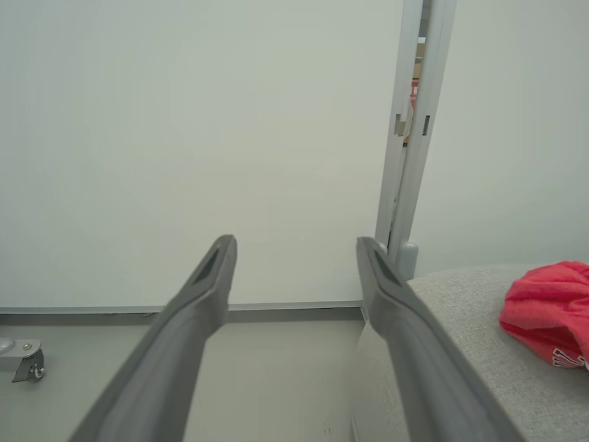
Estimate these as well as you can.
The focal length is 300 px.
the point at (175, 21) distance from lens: 18.1 in
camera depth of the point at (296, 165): 22.5 in
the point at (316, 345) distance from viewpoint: 27.3 in
